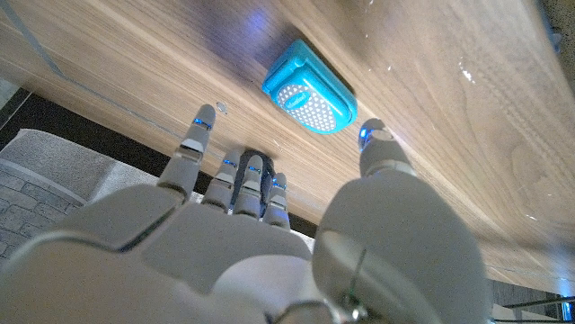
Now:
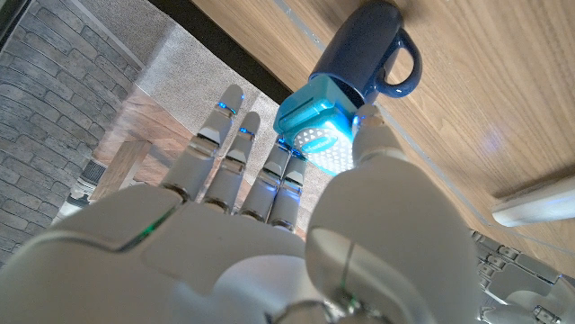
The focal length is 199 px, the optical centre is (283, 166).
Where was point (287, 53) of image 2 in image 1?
[214, 166]
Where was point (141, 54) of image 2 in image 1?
[83, 192]
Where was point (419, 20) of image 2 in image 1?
[276, 158]
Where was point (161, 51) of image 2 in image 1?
[103, 186]
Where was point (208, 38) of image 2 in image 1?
[147, 162]
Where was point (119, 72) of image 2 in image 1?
[59, 213]
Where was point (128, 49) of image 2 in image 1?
[69, 191]
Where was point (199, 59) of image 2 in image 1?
[140, 183]
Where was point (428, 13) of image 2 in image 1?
[278, 156]
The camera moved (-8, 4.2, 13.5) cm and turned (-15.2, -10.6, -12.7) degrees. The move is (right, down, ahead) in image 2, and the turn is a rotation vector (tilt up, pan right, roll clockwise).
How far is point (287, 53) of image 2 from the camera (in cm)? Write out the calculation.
Same point in image 1: (214, 166)
Lens distortion: small, but non-square pixels can throw off triangulation
Depth ≈ 43.1 cm
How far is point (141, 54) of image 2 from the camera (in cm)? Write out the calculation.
Same point in image 1: (83, 192)
Lens distortion: small, but non-square pixels can throw off triangulation
Depth ≈ 44.2 cm
